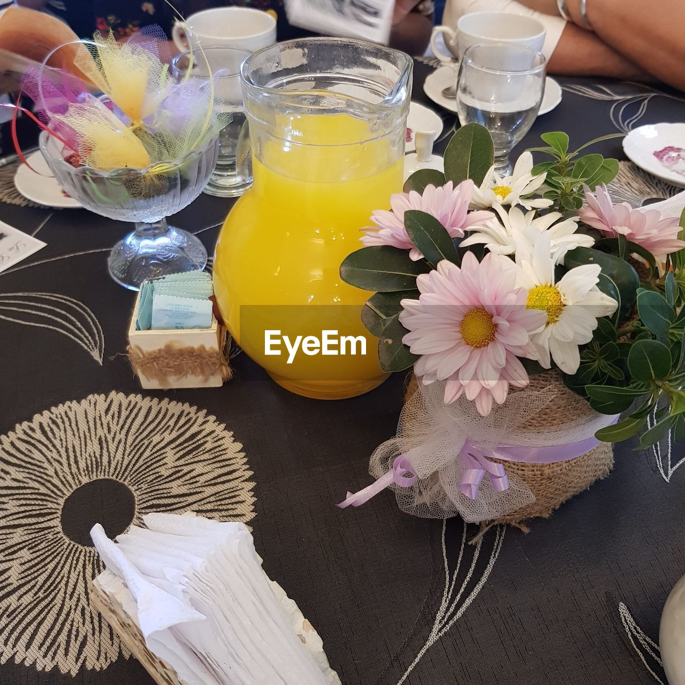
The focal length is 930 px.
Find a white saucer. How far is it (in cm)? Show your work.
Position in the image: (450, 78)
Edges: (423, 85), (560, 97)
Size in pixels = √((560 − 423)² + (97 − 85)²) = 138 px
Physical size ≈ 13.4 cm
Depth = focal length × physical size ÷ size in pixels = 930 × 13.4 ÷ 138 = 90.3 cm
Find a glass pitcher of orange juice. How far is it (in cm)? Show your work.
Position in the image: (312, 208)
Edges: (290, 389), (334, 38)
Size in pixels = √((334 − 290)² + (389 − 38)²) = 354 px
Physical size ≈ 21.4 cm
Depth = focal length × physical size ÷ size in pixels = 930 × 21.4 ÷ 354 = 56.2 cm
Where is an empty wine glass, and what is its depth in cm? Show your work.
Position in the image: (227, 103)
Edges: (210, 48), (237, 196)
Size in pixels = √((237 − 210)² + (196 − 48)²) = 150 px
Physical size ≈ 12.5 cm
Depth = focal length × physical size ÷ size in pixels = 930 × 12.5 ÷ 150 = 77.5 cm
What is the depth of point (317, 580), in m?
0.530
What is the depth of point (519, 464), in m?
0.525
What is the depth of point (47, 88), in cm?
65.6
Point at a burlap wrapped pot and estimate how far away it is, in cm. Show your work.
Position in the image: (558, 472)
Edges: (548, 371), (550, 515)
Size in pixels = √((550 − 548)² + (515 − 371)²) = 144 px
Physical size ≈ 8.3 cm
Depth = focal length × physical size ÷ size in pixels = 930 × 8.3 ÷ 144 = 53.6 cm
